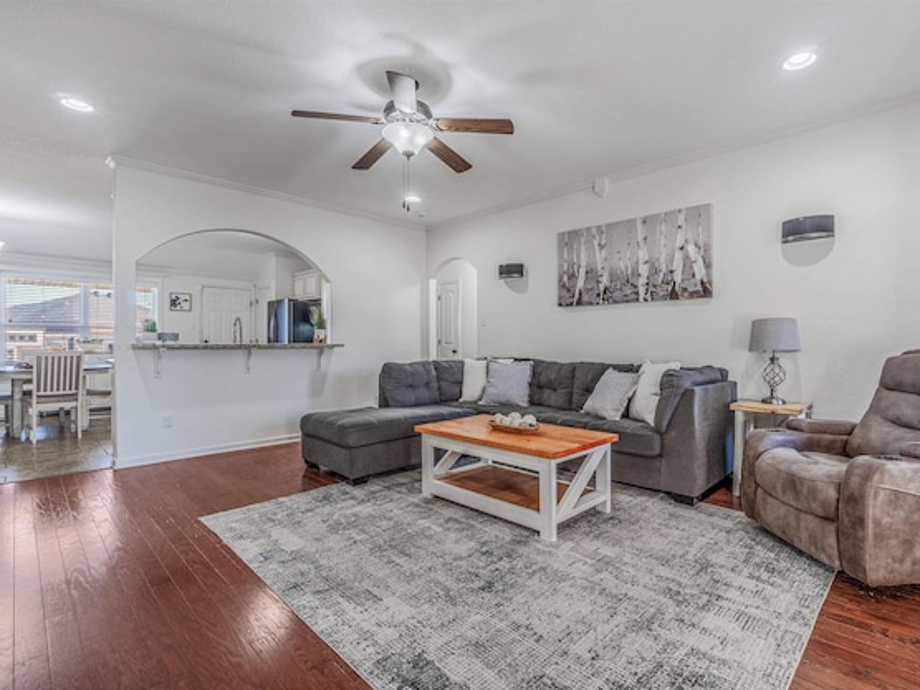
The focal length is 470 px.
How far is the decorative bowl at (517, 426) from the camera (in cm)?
312.7
